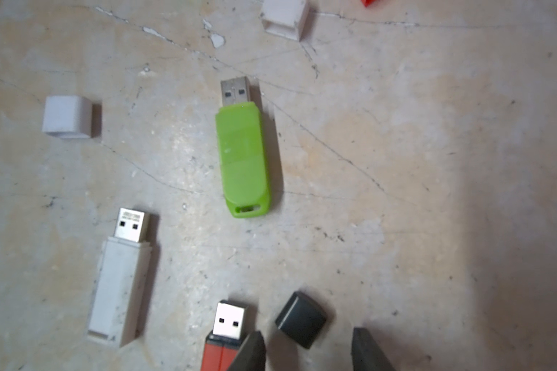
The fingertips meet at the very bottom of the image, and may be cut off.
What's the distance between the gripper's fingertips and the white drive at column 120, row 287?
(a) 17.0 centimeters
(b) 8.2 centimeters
(b)

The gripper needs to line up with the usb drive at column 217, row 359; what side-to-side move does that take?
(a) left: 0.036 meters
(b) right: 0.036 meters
(a)

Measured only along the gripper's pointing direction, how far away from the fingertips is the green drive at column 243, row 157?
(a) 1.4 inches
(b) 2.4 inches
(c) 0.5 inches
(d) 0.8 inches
(a)

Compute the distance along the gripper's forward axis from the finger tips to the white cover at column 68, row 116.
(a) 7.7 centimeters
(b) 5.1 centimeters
(b)

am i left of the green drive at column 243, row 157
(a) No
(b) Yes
(a)

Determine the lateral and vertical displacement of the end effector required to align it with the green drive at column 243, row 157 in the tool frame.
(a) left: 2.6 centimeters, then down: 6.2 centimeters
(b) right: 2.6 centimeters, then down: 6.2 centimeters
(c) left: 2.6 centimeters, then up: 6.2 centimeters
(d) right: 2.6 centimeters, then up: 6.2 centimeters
(c)

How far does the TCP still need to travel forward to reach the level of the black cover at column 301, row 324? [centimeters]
0.6 centimeters

